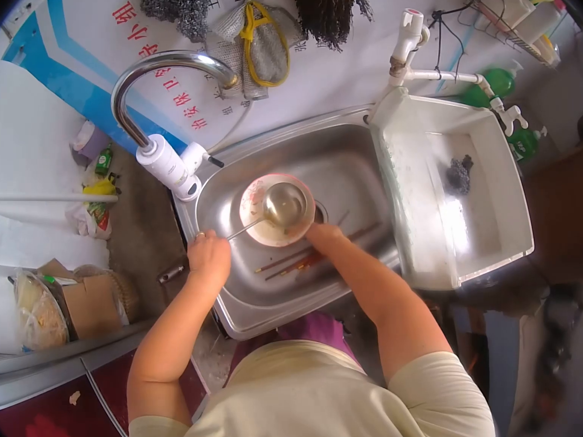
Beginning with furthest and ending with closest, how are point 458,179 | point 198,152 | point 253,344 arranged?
point 253,344 > point 458,179 > point 198,152

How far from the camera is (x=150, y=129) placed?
33.5cm

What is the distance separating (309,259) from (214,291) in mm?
315

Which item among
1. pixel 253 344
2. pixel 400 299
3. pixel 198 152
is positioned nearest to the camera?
pixel 400 299

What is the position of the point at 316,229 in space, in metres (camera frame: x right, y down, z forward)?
(0.056, 0.024, 0.512)

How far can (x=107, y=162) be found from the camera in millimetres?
1295

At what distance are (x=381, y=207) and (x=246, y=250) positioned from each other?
1.256 ft

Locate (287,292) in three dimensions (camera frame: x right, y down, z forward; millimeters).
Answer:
(-9, 170, 519)

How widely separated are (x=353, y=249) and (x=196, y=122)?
1.232 feet

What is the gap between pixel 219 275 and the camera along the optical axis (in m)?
0.34

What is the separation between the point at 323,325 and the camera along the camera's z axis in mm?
549

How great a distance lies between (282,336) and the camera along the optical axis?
0.52 metres

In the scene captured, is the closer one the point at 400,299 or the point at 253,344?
the point at 400,299

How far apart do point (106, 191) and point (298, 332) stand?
4.888 feet

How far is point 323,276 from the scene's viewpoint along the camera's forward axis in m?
0.57

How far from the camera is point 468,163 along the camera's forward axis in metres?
0.46

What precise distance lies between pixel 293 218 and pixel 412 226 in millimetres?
284

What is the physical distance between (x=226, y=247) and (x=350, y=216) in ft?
1.23

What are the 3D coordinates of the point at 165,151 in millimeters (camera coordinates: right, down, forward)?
(-173, -94, 279)

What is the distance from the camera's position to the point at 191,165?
1.237 feet

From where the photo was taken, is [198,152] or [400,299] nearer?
[400,299]

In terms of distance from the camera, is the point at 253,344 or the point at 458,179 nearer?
the point at 458,179

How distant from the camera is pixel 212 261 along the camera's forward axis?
13.60 inches
